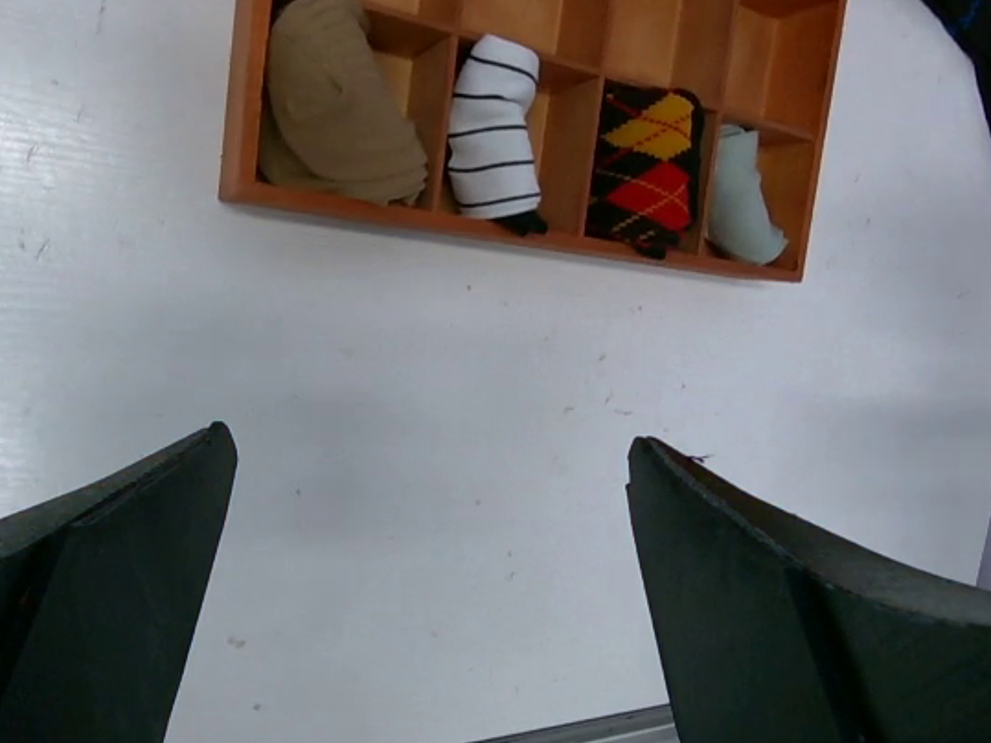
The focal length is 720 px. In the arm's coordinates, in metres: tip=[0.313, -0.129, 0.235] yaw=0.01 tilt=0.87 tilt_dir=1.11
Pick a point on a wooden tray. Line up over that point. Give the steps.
Wooden tray: at (640, 0)
Going straight down, the gripper lands at: (227, 344)
Gap right in the image ~ 0.234 m
Gap up in the image ~ 0.193 m
Image right, in the arm's axes = (cos(yaw), sin(yaw)) = (cos(0.01), sin(0.01)) = (1.000, 0.010)
Image up, in the arm's axes = (-sin(yaw), cos(yaw)) = (-0.010, 1.000)
Move = gap right * image right + gap up * image up = 0.234 * (1.000, 0.010) + 0.193 * (-0.010, 1.000) = (0.232, 0.195) m
New position = tip + move = (0.313, -0.129) + (0.232, 0.195) = (0.545, 0.066) m
Distance to move = sqrt(0.232**2 + 0.195**2) = 0.303 m
Lined up before the move (within 0.02 m)? 0.303 >= 0.02, so no
